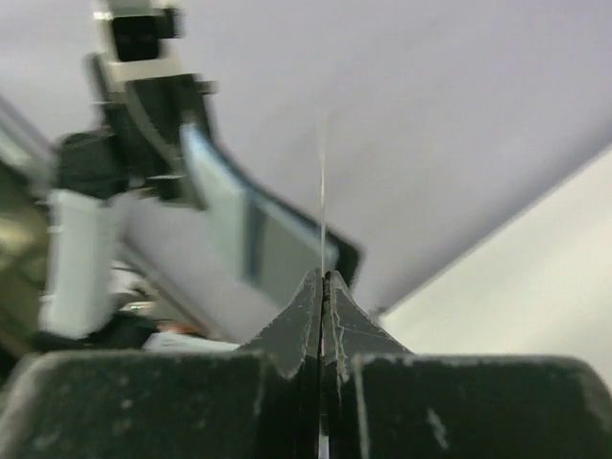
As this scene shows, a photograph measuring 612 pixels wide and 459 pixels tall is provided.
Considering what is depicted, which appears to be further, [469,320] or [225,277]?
[225,277]

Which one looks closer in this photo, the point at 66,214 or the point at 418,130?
the point at 66,214

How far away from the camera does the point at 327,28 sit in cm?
67.2

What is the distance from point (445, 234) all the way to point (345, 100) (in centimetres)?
30.9

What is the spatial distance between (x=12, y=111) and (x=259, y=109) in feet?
1.480

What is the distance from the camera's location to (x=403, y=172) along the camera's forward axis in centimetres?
74.2

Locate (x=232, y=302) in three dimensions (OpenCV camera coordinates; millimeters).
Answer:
(-149, 150, 856)

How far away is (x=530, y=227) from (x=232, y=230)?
55.4cm

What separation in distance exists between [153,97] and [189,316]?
23.75 inches

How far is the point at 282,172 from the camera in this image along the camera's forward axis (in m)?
0.761

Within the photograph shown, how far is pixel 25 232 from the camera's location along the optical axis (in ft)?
13.028

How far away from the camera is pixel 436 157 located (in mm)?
728

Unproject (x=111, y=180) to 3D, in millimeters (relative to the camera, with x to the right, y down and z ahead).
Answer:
(-198, -51, 435)

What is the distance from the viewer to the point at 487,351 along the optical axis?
1.685 feet

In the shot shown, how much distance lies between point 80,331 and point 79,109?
0.445 m

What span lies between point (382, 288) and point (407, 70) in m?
0.407

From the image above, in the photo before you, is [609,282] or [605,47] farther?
[605,47]

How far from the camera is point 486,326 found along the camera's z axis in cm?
55.2

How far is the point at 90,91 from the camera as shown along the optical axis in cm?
74.4

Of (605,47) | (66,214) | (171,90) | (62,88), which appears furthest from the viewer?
(62,88)

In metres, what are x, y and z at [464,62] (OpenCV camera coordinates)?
(0.263, -0.275, 0.671)

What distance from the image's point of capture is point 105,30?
32.1cm

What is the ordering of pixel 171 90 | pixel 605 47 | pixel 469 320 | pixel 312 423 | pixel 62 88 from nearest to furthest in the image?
pixel 312 423 < pixel 171 90 < pixel 469 320 < pixel 605 47 < pixel 62 88
